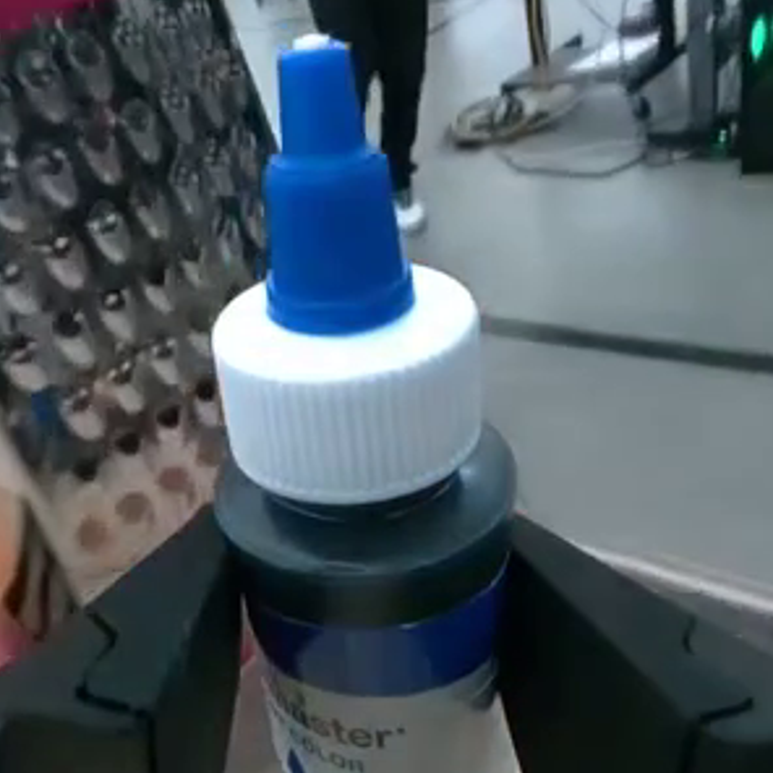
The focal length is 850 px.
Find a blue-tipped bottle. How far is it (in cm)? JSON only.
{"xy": [366, 487], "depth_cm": 7.9}
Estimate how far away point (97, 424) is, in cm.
20.8
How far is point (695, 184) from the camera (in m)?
2.76
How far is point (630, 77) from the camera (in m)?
3.26
